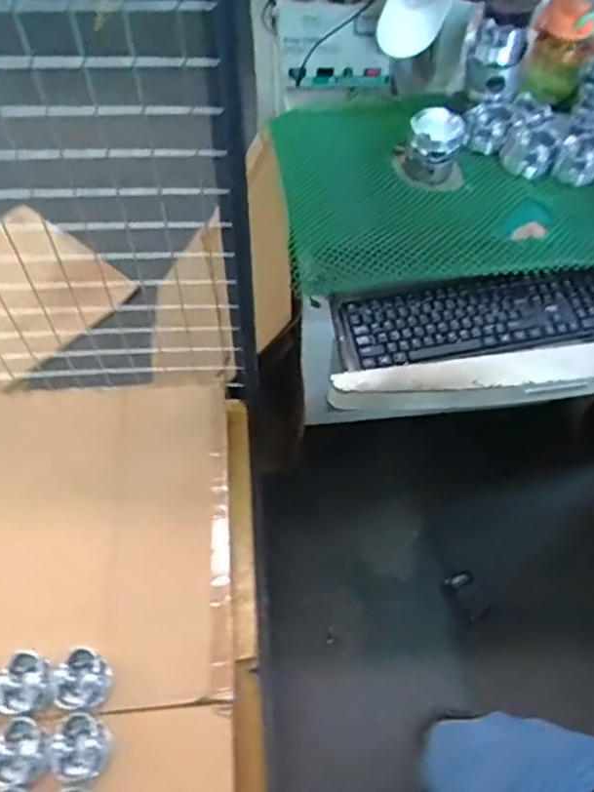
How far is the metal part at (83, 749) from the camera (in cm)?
90.9
